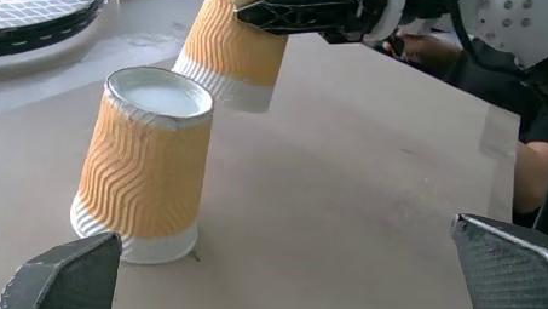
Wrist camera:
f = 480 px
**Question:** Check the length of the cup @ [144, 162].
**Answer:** It measures roughly 9.9 centimetres.

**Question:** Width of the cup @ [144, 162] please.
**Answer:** Roughly 5.8 centimetres.

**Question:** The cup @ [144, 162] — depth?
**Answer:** Depth: 21.9 centimetres.

